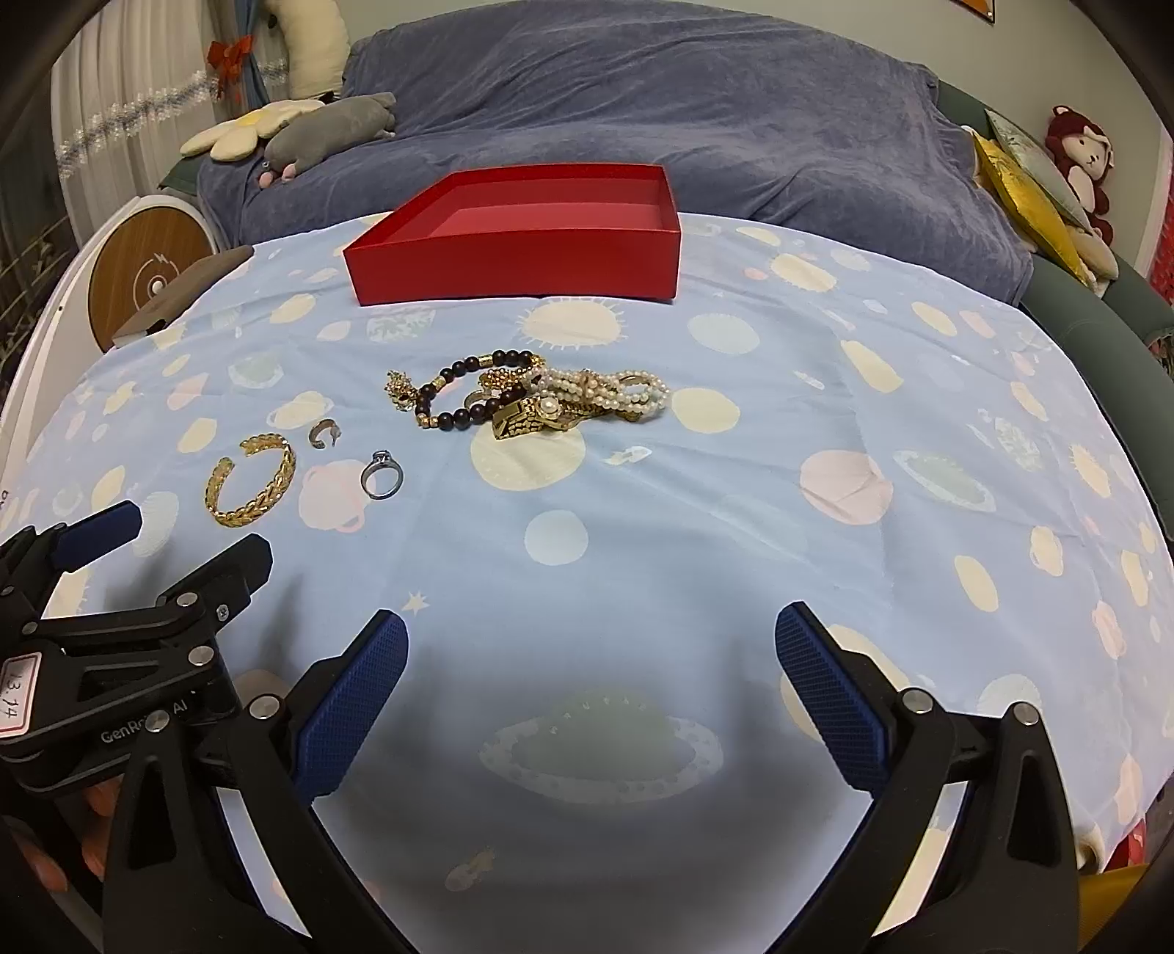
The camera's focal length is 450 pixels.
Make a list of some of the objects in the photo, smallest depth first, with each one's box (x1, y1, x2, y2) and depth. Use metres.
- gold bracelet: [205, 433, 296, 528]; 0.177 m
- dark beaded bracelet: [415, 349, 543, 431]; 0.209 m
- pearl bracelet: [520, 367, 671, 420]; 0.210 m
- red box: [343, 163, 680, 305]; 0.250 m

